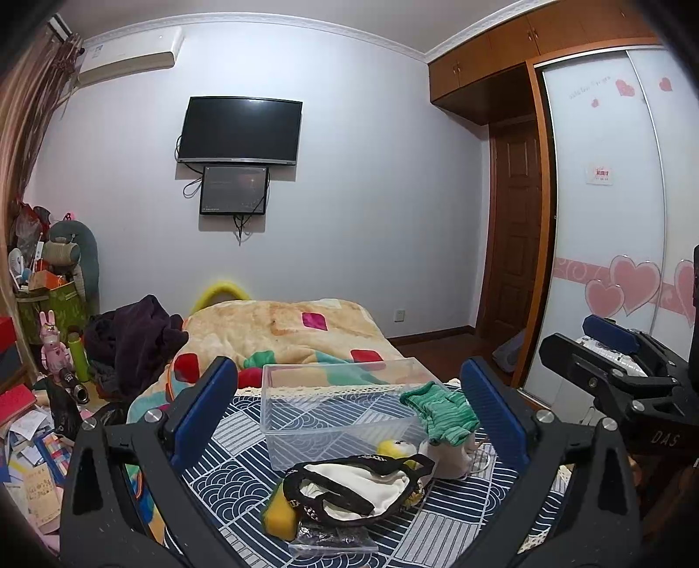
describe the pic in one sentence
A wide-angle view of a bedroom with gripper jaws in the foreground, a table with a patterned cloth and assorted items, a bed behind it, and two screens on the far wall.

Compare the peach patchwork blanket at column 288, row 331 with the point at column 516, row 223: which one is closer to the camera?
The peach patchwork blanket at column 288, row 331 is nearer.

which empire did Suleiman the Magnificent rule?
He ruled the Ottoman Empire.

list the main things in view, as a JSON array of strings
["gripper jaws", "clear plastic box", "green cloth", "yellow sponge", "black and white fabric item", "patterned tablecloth", "bed", "wall-mounted screens", "air conditioner", "curtain", "sliding wardrobe doors", "wooden door", "pink rabbit toy"]

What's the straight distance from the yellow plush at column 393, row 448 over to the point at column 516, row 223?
About 221.2 centimetres apart.

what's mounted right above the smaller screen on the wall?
A larger flat-screen TV is mounted right above it.

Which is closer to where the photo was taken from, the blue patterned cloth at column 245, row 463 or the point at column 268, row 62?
The blue patterned cloth at column 245, row 463 sits closer.

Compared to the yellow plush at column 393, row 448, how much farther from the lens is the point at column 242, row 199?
The gap is 114.4 centimetres.

